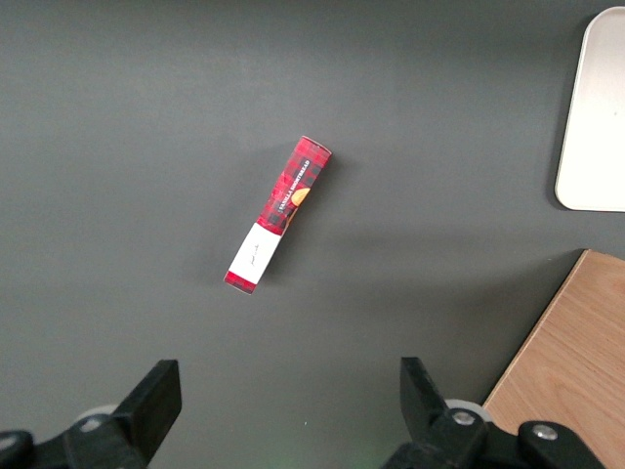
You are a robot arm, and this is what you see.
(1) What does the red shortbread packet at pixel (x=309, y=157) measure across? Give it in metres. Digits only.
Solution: 0.037
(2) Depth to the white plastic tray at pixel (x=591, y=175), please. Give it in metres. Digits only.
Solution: 0.548
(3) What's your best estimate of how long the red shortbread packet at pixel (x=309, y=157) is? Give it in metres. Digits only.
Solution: 0.215
